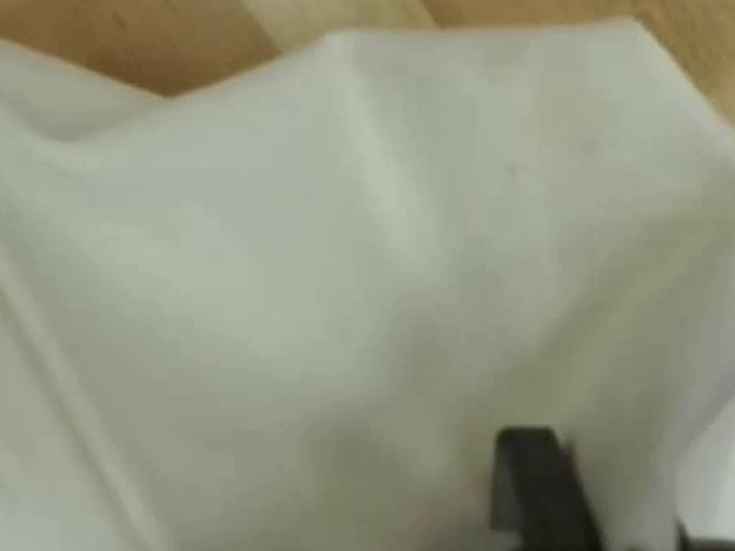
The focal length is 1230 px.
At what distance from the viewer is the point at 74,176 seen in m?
0.200

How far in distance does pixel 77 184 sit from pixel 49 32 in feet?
0.180

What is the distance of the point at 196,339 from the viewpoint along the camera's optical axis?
0.637 feet

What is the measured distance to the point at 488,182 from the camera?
0.636 ft

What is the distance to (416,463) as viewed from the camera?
0.186 meters

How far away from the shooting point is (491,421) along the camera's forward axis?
184mm

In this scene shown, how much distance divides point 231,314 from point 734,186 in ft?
0.265

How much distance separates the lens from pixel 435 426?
0.612ft

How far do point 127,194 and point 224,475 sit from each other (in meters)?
0.048

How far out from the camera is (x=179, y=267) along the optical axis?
0.197m

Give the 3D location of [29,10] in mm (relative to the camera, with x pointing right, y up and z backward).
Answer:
(-65, 50, -240)

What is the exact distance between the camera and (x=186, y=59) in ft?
0.787

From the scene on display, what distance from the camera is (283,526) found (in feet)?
0.618

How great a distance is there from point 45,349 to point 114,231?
0.022 m

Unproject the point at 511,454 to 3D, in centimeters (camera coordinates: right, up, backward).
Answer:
(1.9, -2.4, -15.9)

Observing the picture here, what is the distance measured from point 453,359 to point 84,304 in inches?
2.36

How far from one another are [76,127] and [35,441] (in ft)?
0.173

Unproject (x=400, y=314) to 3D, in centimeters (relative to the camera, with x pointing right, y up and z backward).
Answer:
(0.5, -0.6, -19.1)
